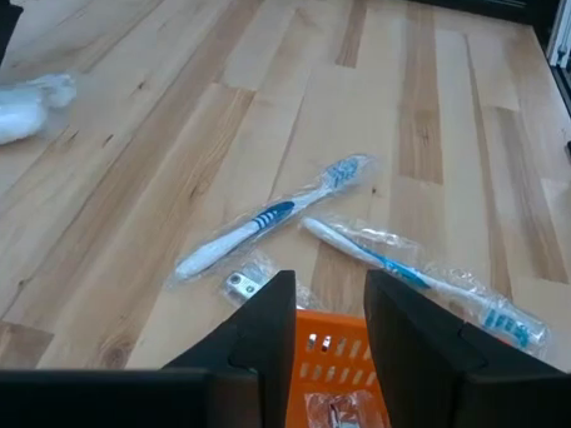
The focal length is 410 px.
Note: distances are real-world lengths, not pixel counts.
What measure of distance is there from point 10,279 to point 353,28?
17.86 inches

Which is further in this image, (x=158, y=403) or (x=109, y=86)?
(x=109, y=86)

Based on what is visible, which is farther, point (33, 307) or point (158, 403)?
point (33, 307)

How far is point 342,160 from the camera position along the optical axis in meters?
0.334

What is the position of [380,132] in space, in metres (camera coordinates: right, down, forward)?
(0.088, -0.076, 0.373)

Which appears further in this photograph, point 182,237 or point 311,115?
point 311,115

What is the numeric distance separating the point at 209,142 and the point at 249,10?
0.257 meters

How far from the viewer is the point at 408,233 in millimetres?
298

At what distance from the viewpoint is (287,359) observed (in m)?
0.081

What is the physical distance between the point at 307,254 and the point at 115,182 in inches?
6.01

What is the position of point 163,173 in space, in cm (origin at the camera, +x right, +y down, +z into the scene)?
(-9.4, -3.1, 31.5)

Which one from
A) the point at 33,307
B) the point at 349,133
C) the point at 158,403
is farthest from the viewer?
the point at 349,133

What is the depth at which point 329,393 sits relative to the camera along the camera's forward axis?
214mm

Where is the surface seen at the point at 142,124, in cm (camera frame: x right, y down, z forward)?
(-12.2, -7.6, 35.0)

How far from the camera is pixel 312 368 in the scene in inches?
8.06

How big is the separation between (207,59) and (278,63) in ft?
0.245

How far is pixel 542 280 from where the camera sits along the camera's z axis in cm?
28.0

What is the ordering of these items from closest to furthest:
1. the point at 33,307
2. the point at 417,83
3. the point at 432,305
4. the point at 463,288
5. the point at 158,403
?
1. the point at 158,403
2. the point at 432,305
3. the point at 33,307
4. the point at 463,288
5. the point at 417,83

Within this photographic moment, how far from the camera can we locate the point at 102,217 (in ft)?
0.931

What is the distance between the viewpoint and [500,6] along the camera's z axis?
1.854 feet

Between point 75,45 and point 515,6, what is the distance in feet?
1.875

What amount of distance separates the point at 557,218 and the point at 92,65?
1.452 feet

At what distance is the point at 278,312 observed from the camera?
78 mm
